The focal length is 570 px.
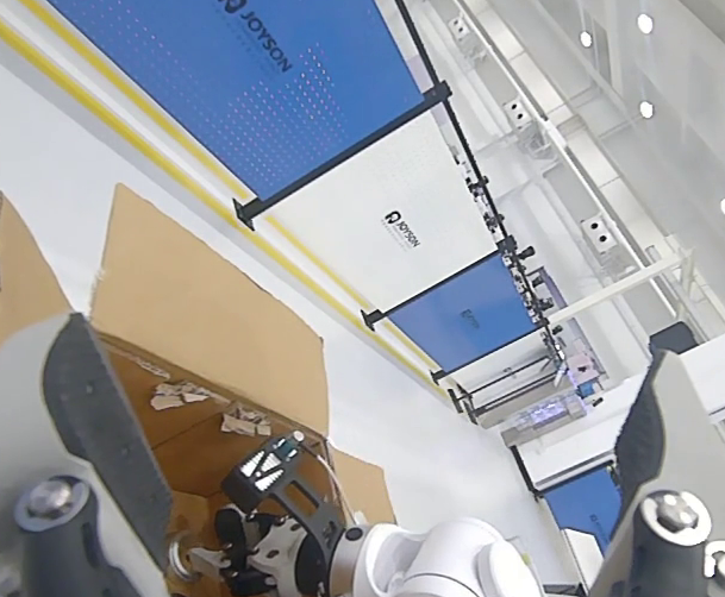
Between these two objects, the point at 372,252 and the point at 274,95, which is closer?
the point at 274,95

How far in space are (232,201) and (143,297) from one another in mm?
2517

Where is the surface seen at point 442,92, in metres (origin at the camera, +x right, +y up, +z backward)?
(0.363, 0.936, -2.621)

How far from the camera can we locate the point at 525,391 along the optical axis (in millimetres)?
5845

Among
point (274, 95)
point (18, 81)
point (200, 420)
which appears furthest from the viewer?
point (274, 95)

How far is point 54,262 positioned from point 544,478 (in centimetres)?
643.8

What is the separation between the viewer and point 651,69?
8.748m

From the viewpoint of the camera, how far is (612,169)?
909.7 cm

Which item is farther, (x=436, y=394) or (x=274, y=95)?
(x=436, y=394)

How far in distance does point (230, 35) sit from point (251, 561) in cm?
210.4

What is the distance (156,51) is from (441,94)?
4.015 ft

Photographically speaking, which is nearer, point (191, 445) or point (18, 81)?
point (191, 445)

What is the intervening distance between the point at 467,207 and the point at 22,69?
228.9cm

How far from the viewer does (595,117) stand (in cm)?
937.4

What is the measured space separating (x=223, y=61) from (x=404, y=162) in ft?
3.425

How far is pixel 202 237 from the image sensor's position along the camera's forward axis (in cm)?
239.6

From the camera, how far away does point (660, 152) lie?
8.992 m

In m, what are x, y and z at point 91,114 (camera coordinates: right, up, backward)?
(-0.966, 0.654, -2.052)

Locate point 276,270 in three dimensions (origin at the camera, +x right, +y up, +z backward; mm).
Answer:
(-444, 145, -3001)

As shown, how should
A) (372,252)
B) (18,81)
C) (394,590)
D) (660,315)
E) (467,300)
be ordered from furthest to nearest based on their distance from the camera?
(660,315) > (467,300) > (372,252) > (18,81) > (394,590)

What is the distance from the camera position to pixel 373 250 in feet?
11.253

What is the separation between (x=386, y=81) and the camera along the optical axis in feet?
8.187

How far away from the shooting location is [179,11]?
203.2 cm
